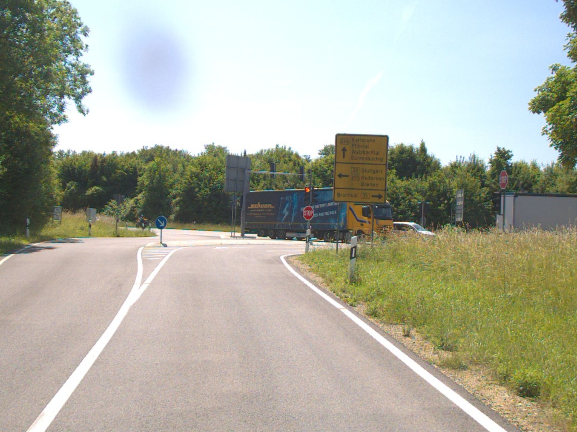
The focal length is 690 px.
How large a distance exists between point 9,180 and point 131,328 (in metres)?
31.4

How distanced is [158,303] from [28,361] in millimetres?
4147

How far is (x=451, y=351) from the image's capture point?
785 centimetres

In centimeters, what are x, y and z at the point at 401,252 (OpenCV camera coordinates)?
(349, 107, 2129)

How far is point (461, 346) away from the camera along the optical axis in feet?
25.5

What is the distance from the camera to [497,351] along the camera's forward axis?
7.45 m

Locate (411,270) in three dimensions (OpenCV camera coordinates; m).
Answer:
(3.16, 1.34, 17.69)

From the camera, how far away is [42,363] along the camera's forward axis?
6.60m

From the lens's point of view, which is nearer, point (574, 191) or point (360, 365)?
point (360, 365)

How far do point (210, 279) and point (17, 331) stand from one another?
7.02 m

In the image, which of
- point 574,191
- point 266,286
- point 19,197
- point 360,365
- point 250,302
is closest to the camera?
point 360,365

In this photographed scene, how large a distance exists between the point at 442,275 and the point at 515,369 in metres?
8.95

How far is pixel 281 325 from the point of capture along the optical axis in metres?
9.12

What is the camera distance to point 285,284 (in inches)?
573

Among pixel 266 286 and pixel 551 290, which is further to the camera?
pixel 266 286

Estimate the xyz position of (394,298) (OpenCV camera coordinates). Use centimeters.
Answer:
(178, 132, 1160)

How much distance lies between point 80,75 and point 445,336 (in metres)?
33.1

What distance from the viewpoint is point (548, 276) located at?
12.1 meters

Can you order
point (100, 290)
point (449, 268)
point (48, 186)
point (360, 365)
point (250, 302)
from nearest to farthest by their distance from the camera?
point (360, 365) → point (250, 302) → point (100, 290) → point (449, 268) → point (48, 186)

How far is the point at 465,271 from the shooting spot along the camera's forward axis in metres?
15.7

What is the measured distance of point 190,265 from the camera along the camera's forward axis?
19.0 meters

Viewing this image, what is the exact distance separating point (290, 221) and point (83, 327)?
48984mm

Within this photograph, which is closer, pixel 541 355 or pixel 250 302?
pixel 541 355
